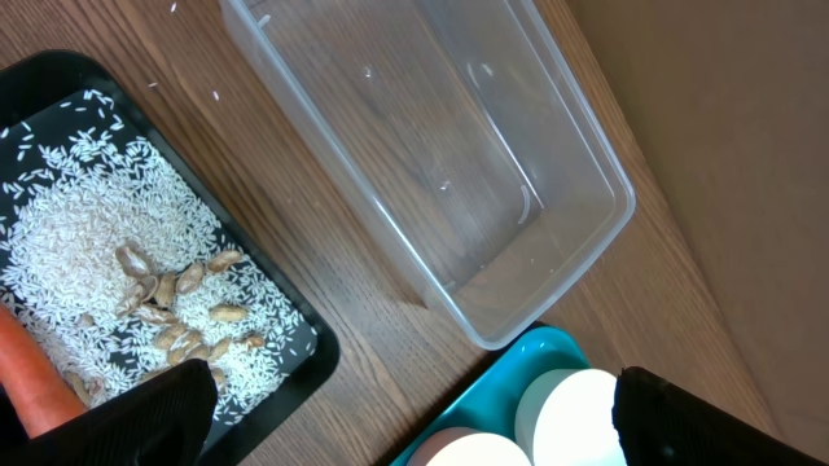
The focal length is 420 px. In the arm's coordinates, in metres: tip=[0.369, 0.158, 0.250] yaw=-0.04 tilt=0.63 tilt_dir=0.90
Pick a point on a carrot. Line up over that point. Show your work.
Carrot: at (47, 405)
Where the gripper would land: (285, 288)
Gap right in the picture ≈ -0.138 m
Gap up in the picture ≈ -0.066 m
Picture right, in the arm's axes = (cos(yaw), sin(yaw)) = (cos(-0.04), sin(-0.04)) = (0.999, -0.040)
Picture up, in the arm's axes = (-sin(yaw), cos(yaw)) = (0.040, 0.999)
Move = gap right * picture right + gap up * picture up = -0.138 * (0.999, -0.040) + (-0.066) * (0.040, 0.999) = (-0.141, -0.060) m
Goal = tip + move = (0.369, 0.158) + (-0.141, -0.060) = (0.228, 0.098) m
Distance to move = sqrt((-0.141)^2 + (-0.060)^2) = 0.153 m
Lined up before moving (within 0.02 m)? 0.153 >= 0.02, so no
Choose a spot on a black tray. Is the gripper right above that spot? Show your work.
Black tray: at (56, 73)
Where the gripper would land: (285, 288)
Gap right in the picture ≈ -0.142 m
Gap up in the picture ≈ 0.138 m
Picture right, in the arm's axes = (cos(yaw), sin(yaw)) = (cos(-0.04), sin(-0.04)) = (0.999, -0.040)
Picture up, in the arm's axes = (-sin(yaw), cos(yaw)) = (0.040, 0.999)
Move = gap right * picture right + gap up * picture up = -0.142 * (0.999, -0.040) + 0.138 * (0.040, 0.999) = (-0.136, 0.144) m
Goal = tip + move = (0.369, 0.158) + (-0.136, 0.144) = (0.233, 0.302) m
Distance to move = sqrt((-0.136)^2 + 0.144^2) = 0.198 m
Lined up (within 0.02 m)? 0.198 >= 0.02, so no
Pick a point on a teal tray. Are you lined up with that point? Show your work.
Teal tray: at (542, 351)
Where the gripper would land: (285, 288)
Gap right in the picture ≈ 0.248 m
Gap up in the picture ≈ -0.069 m
Picture right, in the arm's axes = (cos(yaw), sin(yaw)) = (cos(-0.04), sin(-0.04)) = (0.999, -0.040)
Picture up, in the arm's axes = (-sin(yaw), cos(yaw)) = (0.040, 0.999)
Move = gap right * picture right + gap up * picture up = 0.248 * (0.999, -0.040) + (-0.069) * (0.040, 0.999) = (0.245, -0.079) m
Goal = tip + move = (0.369, 0.158) + (0.245, -0.079) = (0.614, 0.079) m
Distance to move = sqrt(0.245^2 + (-0.079)^2) = 0.257 m
Lined up (within 0.02 m)? 0.257 >= 0.02, so no
